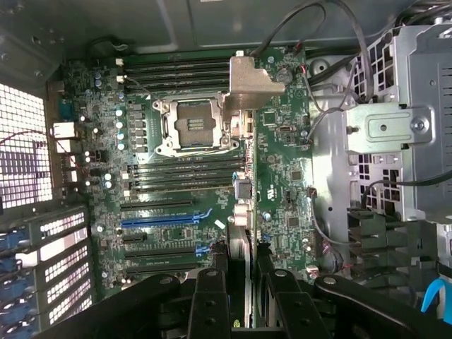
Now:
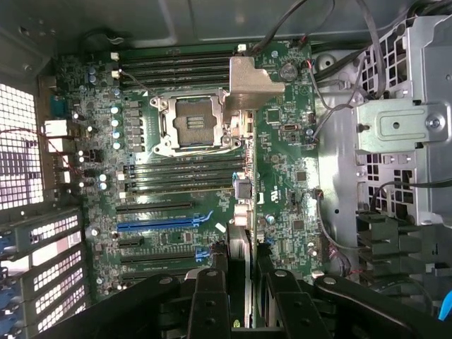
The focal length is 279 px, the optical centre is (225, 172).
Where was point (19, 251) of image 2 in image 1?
[32, 245]
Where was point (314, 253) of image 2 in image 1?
[308, 249]
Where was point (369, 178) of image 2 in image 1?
[361, 177]
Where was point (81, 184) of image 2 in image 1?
[87, 183]
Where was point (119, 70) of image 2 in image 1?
[124, 76]
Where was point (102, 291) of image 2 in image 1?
[107, 284]
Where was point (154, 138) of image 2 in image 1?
[156, 139]
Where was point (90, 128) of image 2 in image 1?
[95, 130]
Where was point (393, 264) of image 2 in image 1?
[381, 258]
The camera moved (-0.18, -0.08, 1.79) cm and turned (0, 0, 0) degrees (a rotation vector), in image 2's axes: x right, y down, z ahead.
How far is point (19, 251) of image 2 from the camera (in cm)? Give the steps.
Same point in image 1: (32, 245)
Lens distortion: small
With the camera's turn undone = (32, 245) rotated by (0, 0, 0) degrees = (32, 245)
Shift in x = 32 - 19 = 13 px
Pixels from centre = 32 - 225 = -193 px
Depth = (focal length * move right - pixels from centre * move ahead) / shift = (279 * (-0.18) - (-193) * 1.79) / 13 = (-50.22 - (-345.47)) / 13 = 295.25 / 13 = 22.7 cm
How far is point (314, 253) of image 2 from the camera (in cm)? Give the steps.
Same point in image 1: (308, 249)
Lens distortion: small
With the camera's turn undone = (308, 249) rotated by (0, 0, 0) degrees = (308, 249)
Shift in x = 308 - 314 = -6 px, too small to triangulate
Estimated depth ~ 32.9 cm
